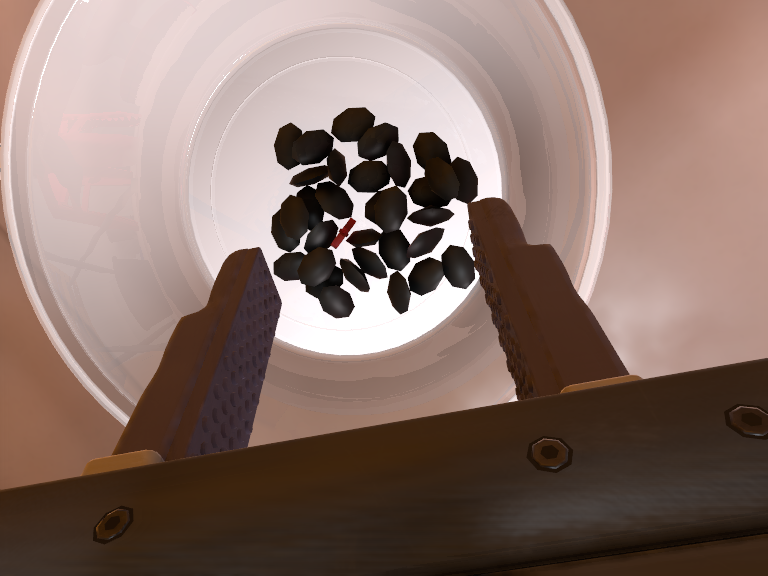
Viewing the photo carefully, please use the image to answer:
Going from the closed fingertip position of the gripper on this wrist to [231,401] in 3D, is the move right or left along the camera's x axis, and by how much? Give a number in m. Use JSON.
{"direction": "left", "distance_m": 0.027}

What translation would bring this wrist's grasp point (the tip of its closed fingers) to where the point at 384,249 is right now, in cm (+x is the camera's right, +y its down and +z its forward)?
(0.4, -1.0, 11.3)

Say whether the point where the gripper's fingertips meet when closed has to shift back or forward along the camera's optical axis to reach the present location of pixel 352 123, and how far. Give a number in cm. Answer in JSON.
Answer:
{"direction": "forward", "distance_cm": 10.4}

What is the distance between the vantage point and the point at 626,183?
248mm

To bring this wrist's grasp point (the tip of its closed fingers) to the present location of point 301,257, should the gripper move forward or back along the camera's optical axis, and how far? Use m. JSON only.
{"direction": "forward", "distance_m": 0.119}

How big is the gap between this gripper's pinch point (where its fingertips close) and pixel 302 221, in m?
0.117

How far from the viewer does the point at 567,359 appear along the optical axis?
0.086 metres

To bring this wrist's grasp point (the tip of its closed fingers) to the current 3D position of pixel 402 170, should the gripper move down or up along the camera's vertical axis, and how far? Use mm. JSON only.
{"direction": "up", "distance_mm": 46}

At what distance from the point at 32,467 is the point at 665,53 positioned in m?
0.414

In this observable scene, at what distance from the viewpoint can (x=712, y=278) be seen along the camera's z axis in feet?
0.817

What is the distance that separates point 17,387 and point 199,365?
0.290 metres

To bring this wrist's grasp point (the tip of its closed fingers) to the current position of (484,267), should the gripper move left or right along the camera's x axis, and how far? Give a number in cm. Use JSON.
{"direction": "right", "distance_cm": 2.7}

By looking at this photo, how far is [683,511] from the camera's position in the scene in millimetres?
50

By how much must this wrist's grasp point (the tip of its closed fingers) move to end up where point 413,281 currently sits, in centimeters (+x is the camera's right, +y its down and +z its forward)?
(1.8, 0.6, 11.3)

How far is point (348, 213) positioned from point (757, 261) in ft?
0.620

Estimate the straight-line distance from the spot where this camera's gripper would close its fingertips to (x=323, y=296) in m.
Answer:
0.119

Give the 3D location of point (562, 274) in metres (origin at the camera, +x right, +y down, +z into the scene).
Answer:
(0.035, -0.003, 0.107)

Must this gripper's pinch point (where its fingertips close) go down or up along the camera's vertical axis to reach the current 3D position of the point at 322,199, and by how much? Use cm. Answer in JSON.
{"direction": "up", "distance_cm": 3.3}

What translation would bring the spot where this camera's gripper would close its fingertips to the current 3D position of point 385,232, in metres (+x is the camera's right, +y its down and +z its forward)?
(0.005, -0.017, 0.107)

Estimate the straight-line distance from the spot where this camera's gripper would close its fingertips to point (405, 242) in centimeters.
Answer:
11.3
